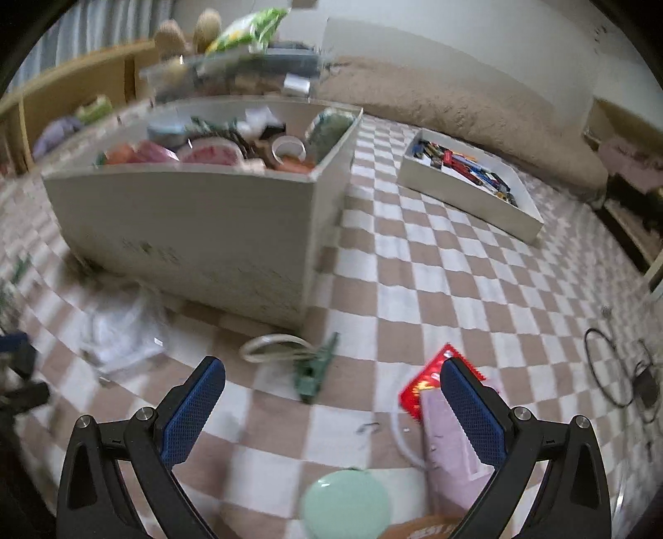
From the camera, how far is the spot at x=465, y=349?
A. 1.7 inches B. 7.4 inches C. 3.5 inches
B. 7.4 inches

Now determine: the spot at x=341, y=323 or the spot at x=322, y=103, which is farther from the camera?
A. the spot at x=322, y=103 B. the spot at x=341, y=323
A. the spot at x=322, y=103

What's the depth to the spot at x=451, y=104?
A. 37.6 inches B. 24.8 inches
B. 24.8 inches

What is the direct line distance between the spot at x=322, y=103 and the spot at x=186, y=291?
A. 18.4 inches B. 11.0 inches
B. 11.0 inches

